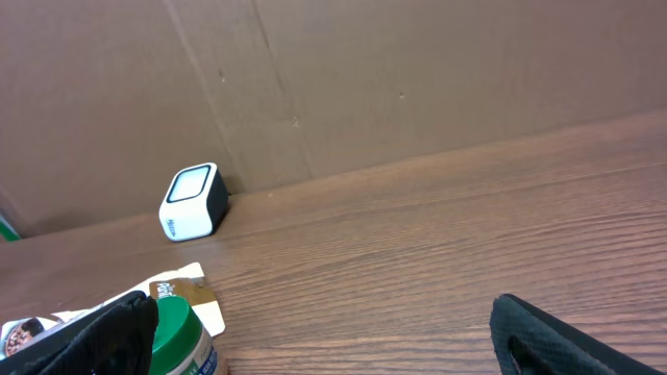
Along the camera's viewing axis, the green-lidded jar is 254 millimetres out.
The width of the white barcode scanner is 117 millimetres.
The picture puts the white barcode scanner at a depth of 548 millimetres.
